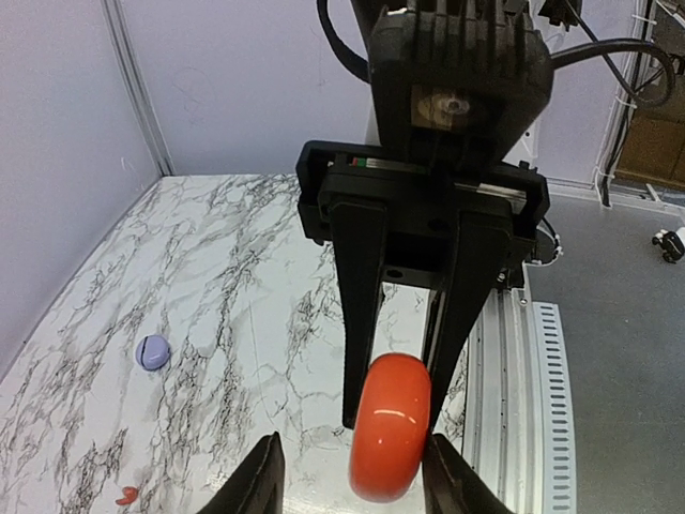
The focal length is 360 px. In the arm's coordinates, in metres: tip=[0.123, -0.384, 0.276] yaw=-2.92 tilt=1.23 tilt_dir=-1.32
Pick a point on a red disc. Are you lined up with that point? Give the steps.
Red disc: pixel (393, 414)
Going straight down, the gripper lands at: (352, 452)
Offset right in the picture ≈ 0.011 m
Offset up in the picture ≈ 0.008 m
Picture right, in the arm's axes = (cos(yaw), sin(yaw)) = (cos(-2.92), sin(-2.92)) = (-0.976, -0.220)
Picture up, in the arm's axes = (-sin(yaw), cos(yaw)) = (0.220, -0.976)
Move = offset right * picture right + offset up * picture up = 0.011 * (-0.976, -0.220) + 0.008 * (0.220, -0.976) = (-0.009, -0.010) m
Target = tip + move = (0.123, -0.384) + (-0.009, -0.010) = (0.114, -0.394) m
Length of the move = sqrt((-0.009)^2 + (-0.010)^2) = 0.013 m
Lined up (within 0.02 m)? 0.013 < 0.02, so yes
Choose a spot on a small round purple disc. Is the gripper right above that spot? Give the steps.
Small round purple disc: pixel (153, 350)
Going straight down, the gripper lands at: (352, 452)
Offset right in the picture ≈ -0.278 m
Offset up in the picture ≈ 0.192 m
Picture right, in the arm's axes = (cos(yaw), sin(yaw)) = (cos(-2.92), sin(-2.92)) = (-0.976, -0.220)
Picture up, in the arm's axes = (-sin(yaw), cos(yaw)) = (0.220, -0.976)
Move = offset right * picture right + offset up * picture up = -0.278 * (-0.976, -0.220) + 0.192 * (0.220, -0.976) = (0.314, -0.126) m
Target = tip + move = (0.123, -0.384) + (0.314, -0.126) = (0.437, -0.510) m
Length of the move = sqrt(0.314^2 + (-0.126)^2) = 0.338 m
Lined up (within 0.02 m)? 0.338 >= 0.02, so no
